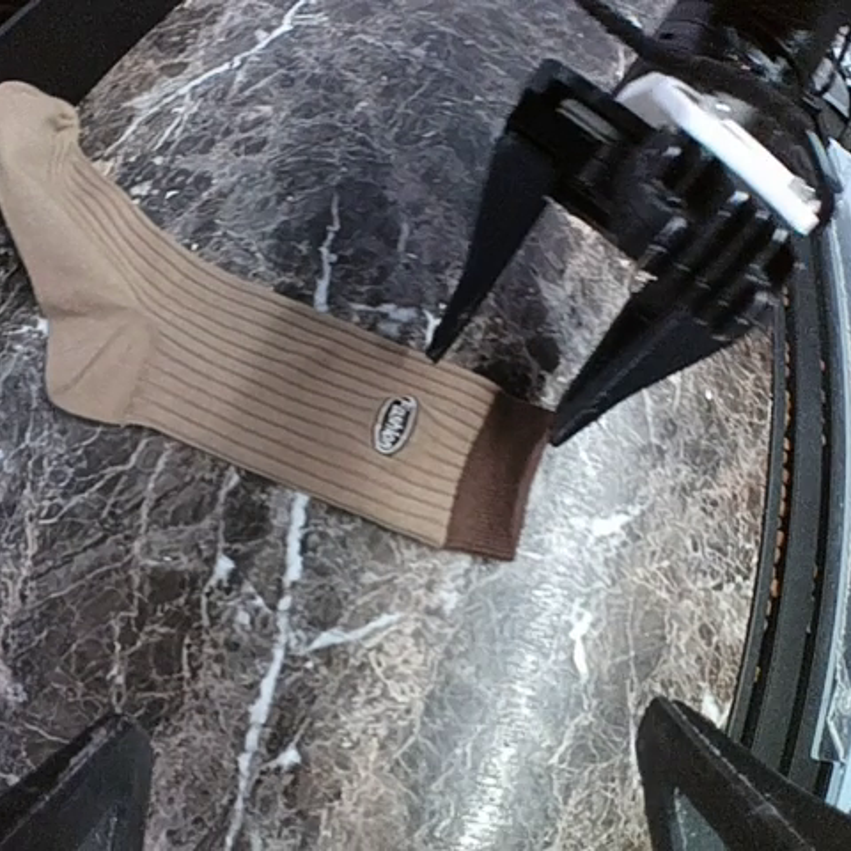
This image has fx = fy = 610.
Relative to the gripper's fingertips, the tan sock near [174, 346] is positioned 86 mm to the left, 22 mm up and 162 mm forward.
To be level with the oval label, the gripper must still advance 153 mm.
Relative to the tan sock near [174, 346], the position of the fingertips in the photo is lower.
